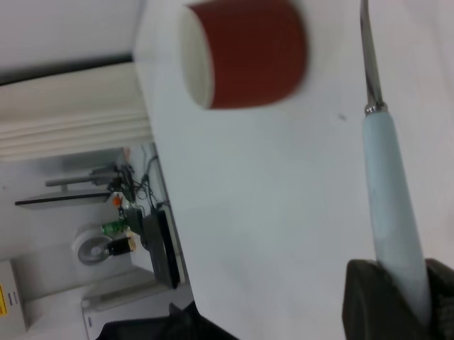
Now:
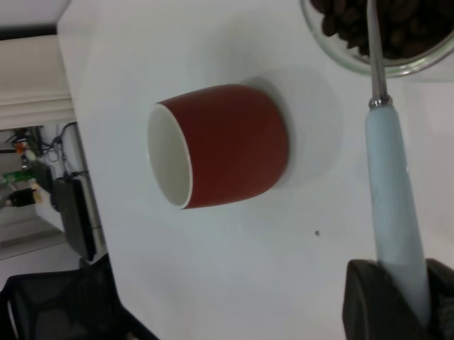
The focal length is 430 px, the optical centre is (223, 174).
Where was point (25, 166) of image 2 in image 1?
[121, 217]
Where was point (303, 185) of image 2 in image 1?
[324, 75]
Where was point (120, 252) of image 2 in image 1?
[193, 253]
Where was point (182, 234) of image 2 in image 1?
[238, 199]
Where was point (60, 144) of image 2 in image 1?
[147, 181]
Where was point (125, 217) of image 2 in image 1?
[193, 212]
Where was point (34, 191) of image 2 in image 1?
[129, 239]
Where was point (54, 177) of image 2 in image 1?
[144, 216]
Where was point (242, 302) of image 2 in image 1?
[292, 240]
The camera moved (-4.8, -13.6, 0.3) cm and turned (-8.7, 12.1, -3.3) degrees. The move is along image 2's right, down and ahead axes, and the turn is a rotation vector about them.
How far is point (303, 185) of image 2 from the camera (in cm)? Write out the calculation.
In image 1: (324, 75)
Lens distortion: small
With the camera's turn undone = (324, 75) rotated by (8.7, -12.1, 3.3) degrees = (241, 11)
Disparity in y = 11 - 185 = -174 px
Pixels from centre = 11 - 174 = -163 px
Depth = (focal length * move down - pixels from centre * move ahead) / disparity = (430 * (-13.6) - (-163) * 0.3) / (-174) = (-5848 - (-48.9)) / (-174) = -5799.1 / (-174) = 33.3 cm
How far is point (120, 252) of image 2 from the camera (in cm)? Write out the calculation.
In image 1: (193, 253)
Lens distortion: small
With the camera's turn undone = (193, 253) rotated by (8.7, -12.1, 3.3) degrees = (97, 184)
Disparity in y = 184 - 252 = -68 px
Pixels from centre = 184 - 174 = 10 px
Depth = (focal length * move down - pixels from centre * move ahead) / disparity = (430 * (-13.6) - 10 * 0.3) / (-68) = (-5848 - 3) / (-68) = -5851 / (-68) = 86.0 cm
